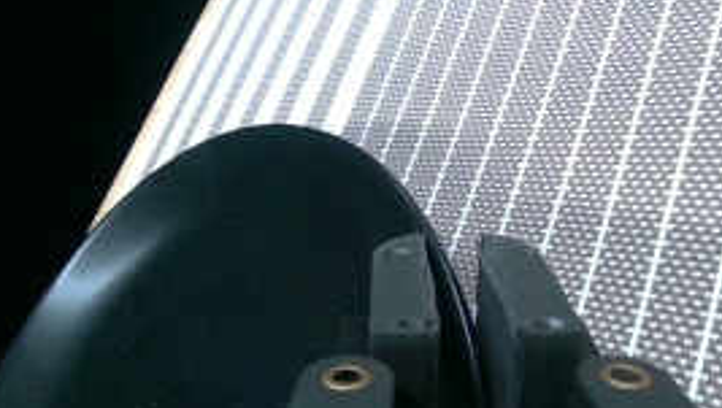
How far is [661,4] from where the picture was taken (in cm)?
14.5

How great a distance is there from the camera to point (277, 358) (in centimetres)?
17.4

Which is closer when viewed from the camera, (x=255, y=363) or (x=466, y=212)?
(x=466, y=212)

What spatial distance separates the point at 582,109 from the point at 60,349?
19.8cm

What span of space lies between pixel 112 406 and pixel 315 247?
9.9cm

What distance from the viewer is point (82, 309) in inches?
8.89

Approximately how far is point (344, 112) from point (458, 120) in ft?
0.174

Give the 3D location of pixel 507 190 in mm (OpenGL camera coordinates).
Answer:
(38, 3, -150)

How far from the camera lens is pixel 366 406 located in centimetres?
6.4

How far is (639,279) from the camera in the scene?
0.382 feet

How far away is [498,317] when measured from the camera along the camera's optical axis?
8.3 cm

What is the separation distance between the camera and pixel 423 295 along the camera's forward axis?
0.275 feet

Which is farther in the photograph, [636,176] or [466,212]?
[466,212]

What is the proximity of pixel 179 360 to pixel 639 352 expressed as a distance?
0.495ft

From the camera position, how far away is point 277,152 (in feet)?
0.622

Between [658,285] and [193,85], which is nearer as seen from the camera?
[658,285]

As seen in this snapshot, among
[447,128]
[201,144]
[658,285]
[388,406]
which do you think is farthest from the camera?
[201,144]

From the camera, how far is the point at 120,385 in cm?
21.0

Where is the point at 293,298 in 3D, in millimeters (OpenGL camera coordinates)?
(-20, -29, -178)

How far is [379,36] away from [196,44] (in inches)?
5.90

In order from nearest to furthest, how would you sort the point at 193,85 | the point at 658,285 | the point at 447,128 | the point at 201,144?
the point at 658,285, the point at 447,128, the point at 201,144, the point at 193,85

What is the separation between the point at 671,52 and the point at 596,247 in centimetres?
5.1

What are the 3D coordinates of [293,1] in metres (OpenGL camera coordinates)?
(-0.030, 0.092, -0.280)
